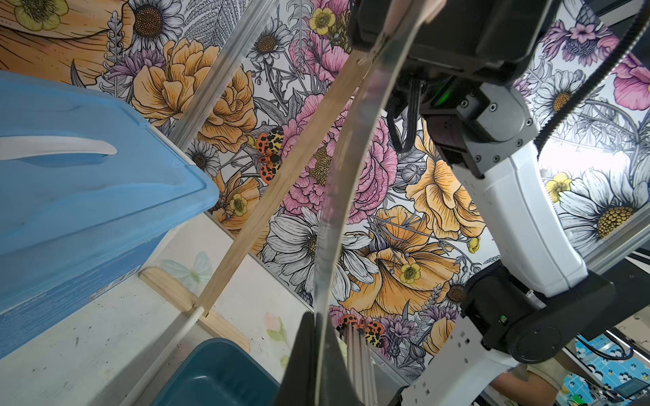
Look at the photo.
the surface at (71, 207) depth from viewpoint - 7.9 inches
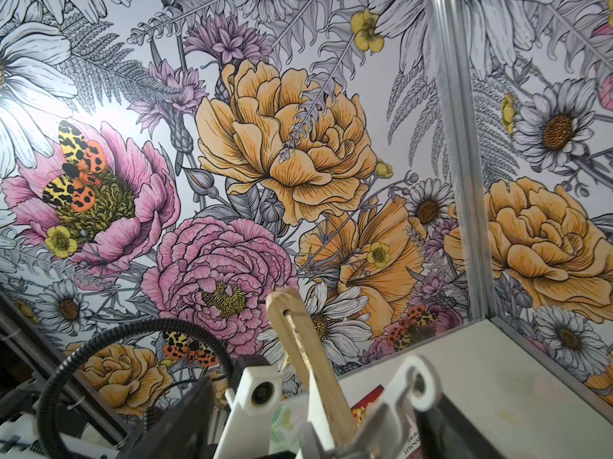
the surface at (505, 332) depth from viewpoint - 23.1 inches
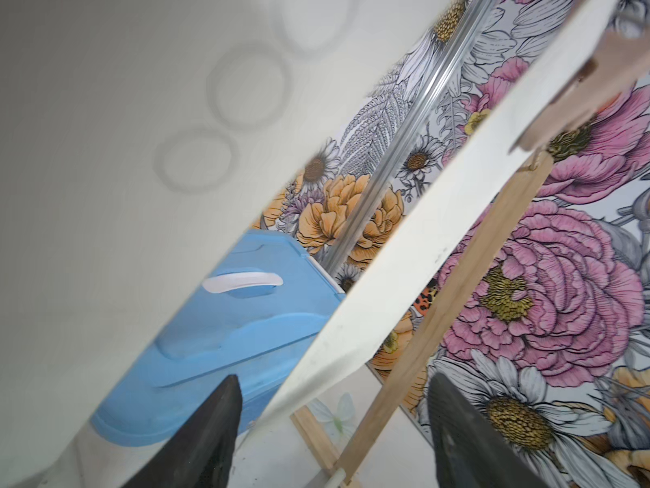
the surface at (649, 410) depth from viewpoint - 16.3 inches
